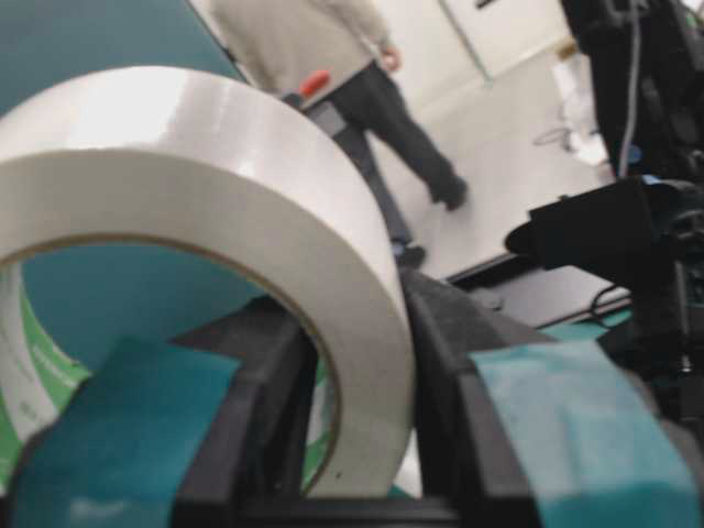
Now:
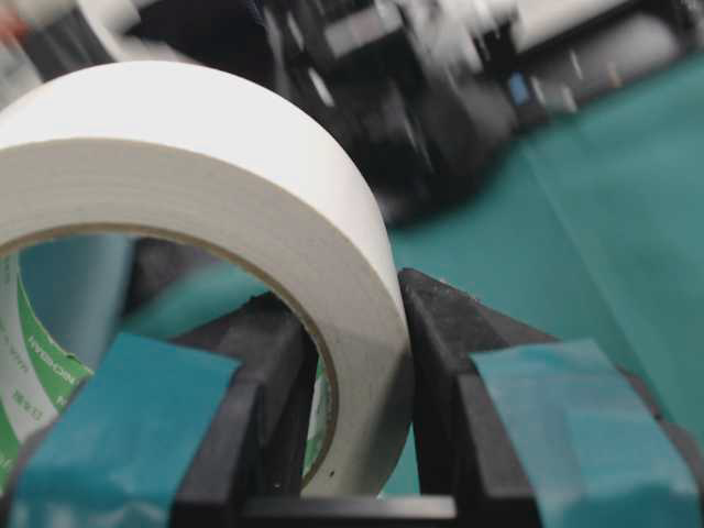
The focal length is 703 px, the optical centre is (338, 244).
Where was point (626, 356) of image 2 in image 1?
out of view
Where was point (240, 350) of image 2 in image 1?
on the gripper
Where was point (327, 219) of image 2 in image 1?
moved
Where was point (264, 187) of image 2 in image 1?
moved
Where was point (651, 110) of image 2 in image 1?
out of view
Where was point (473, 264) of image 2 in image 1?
out of view
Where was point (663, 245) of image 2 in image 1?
out of view
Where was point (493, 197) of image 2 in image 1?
out of view
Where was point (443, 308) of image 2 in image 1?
on the gripper
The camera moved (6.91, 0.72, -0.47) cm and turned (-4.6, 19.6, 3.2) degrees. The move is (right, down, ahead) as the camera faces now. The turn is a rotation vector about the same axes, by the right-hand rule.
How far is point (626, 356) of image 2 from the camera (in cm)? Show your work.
Same point in image 1: out of view, so can't triangulate
Estimated depth ~ 45.8 cm
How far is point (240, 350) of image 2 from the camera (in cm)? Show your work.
Same point in image 1: it moves with the camera, so can't triangulate
Estimated depth ~ 9.7 cm
